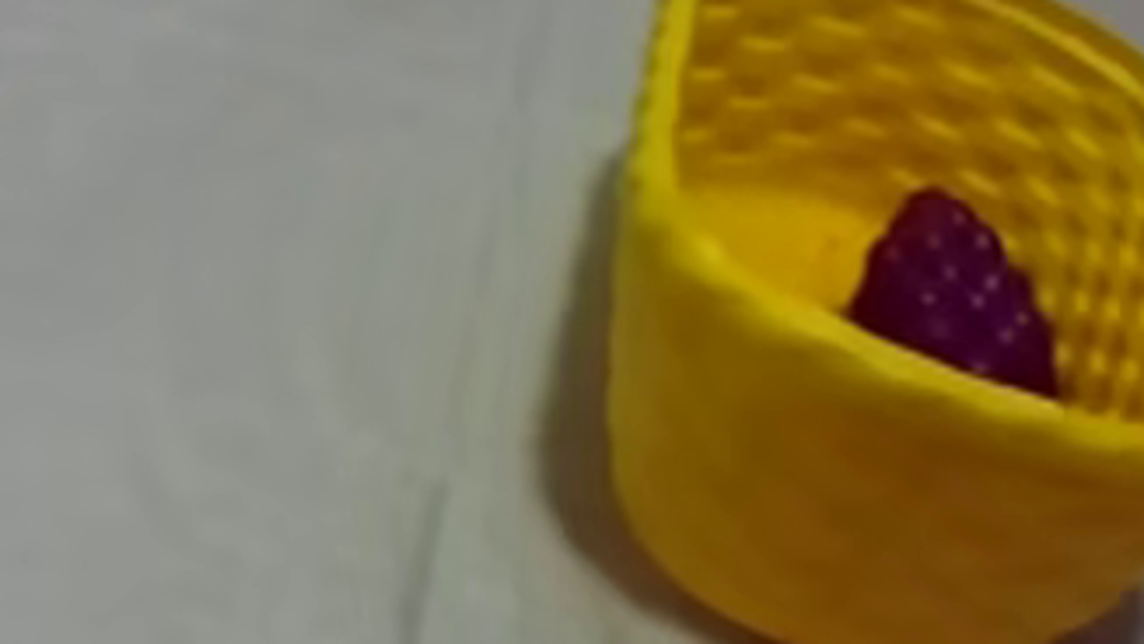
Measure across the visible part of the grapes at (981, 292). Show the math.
Actual size ≈ 5.9 cm
Opposite edges: (873, 248), (1048, 319)
Apparent size = √((1048 - 873)² + (319 - 248)²) = 189 px
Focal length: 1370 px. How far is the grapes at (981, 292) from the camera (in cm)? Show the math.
Distance = focal length × actual size / apparent size = 1370 × 5.9 / 189 = 42.8 cm
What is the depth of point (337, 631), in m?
0.304
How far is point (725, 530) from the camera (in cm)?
31.3
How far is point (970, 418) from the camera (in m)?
0.268
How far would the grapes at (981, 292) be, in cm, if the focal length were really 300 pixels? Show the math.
Distance = focal length × actual size / apparent size = 300 × 5.9 / 189 = 9.4 cm
